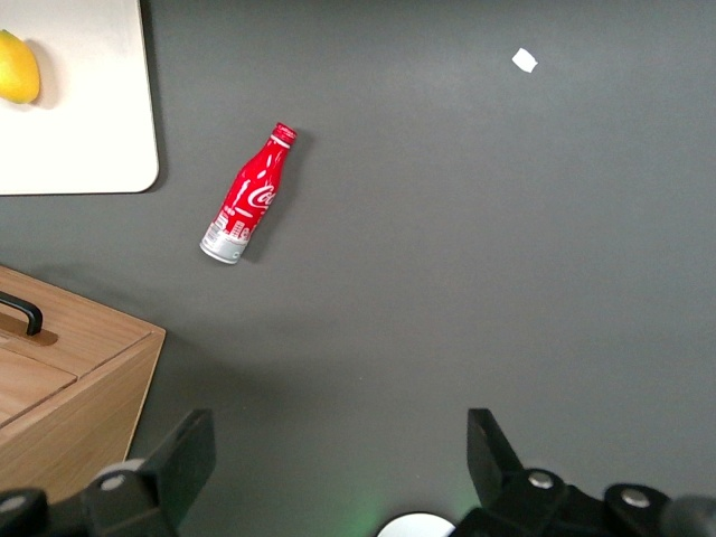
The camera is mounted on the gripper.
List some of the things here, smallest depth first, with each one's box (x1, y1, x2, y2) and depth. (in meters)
wooden box: [0, 266, 166, 502], 0.448 m
red coca-cola bottle: [200, 123, 296, 264], 0.525 m
white paper scrap: [512, 48, 538, 73], 0.536 m
white cutting board: [0, 0, 159, 195], 0.562 m

